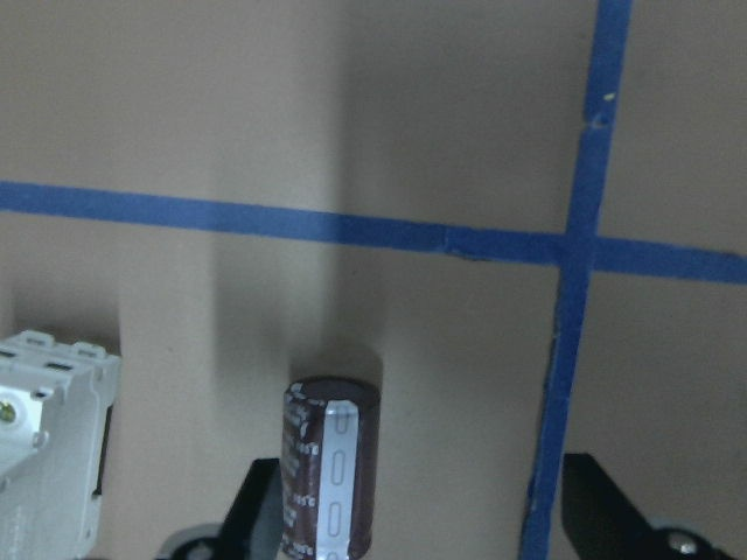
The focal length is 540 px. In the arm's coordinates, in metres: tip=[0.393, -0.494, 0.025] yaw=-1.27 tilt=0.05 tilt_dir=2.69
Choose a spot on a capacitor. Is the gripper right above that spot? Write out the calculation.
Capacitor: at (330, 413)
Spot straight below the gripper: (415, 441)
Error right in the picture ~ -0.024 m
Error up in the picture ~ 0.023 m
Picture right, in the arm's axes = (cos(yaw), sin(yaw)) = (cos(-1.27), sin(-1.27)) = (0.296, -0.955)
Picture up, in the arm's axes = (-sin(yaw), cos(yaw)) = (0.955, 0.296)
Move = error right * picture right + error up * picture up = -0.024 * (0.296, -0.955) + 0.023 * (0.955, 0.296) = (0.015, 0.030) m
New position = tip + move = (0.393, -0.494) + (0.015, 0.030) = (0.408, -0.464) m
Distance to move = sqrt(0.015**2 + 0.030**2) = 0.034 m
Lined up (within 0.02 m)? 0.034 >= 0.02, so no
